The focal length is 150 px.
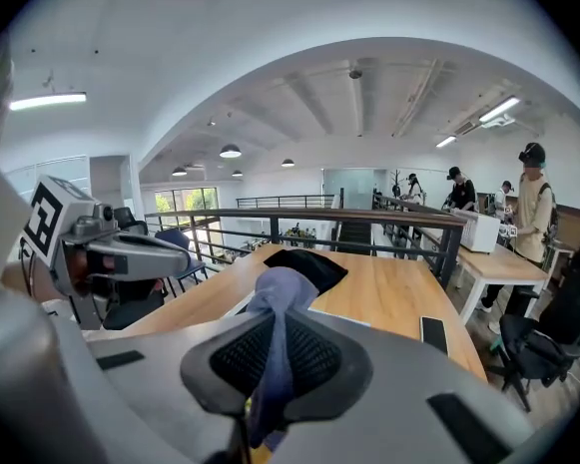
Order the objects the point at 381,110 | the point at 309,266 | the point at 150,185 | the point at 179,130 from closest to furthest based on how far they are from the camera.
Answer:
the point at 309,266
the point at 179,130
the point at 381,110
the point at 150,185

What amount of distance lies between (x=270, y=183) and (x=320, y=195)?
2.295 metres

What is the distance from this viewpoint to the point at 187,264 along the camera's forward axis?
0.469 ft

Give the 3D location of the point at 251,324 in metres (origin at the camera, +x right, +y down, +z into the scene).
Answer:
(-0.022, 0.054, 0.077)

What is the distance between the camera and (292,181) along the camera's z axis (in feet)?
19.968

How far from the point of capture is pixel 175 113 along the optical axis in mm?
1335

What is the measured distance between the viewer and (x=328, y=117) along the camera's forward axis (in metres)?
3.781

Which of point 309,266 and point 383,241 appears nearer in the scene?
point 309,266

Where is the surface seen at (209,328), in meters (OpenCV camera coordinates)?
(-0.042, 0.051, 0.065)

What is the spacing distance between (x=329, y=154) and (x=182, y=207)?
6096 mm

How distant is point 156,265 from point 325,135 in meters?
6.169

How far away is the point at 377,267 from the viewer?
0.668 m

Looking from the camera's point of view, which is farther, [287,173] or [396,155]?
[287,173]

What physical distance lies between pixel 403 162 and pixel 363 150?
4.756ft

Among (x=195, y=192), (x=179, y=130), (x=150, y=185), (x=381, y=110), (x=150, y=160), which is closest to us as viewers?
(x=179, y=130)

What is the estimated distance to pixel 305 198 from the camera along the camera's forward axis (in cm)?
605.1

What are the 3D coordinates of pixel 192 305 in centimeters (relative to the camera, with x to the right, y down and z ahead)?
(-34.9, 26.6, 44.9)

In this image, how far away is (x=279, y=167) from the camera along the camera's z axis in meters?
5.995

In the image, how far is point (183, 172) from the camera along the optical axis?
13.999 ft

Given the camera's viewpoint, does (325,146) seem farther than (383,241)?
Yes

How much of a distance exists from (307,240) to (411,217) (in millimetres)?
699

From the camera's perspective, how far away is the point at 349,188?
556.0 centimetres

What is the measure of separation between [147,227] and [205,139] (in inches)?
175.60
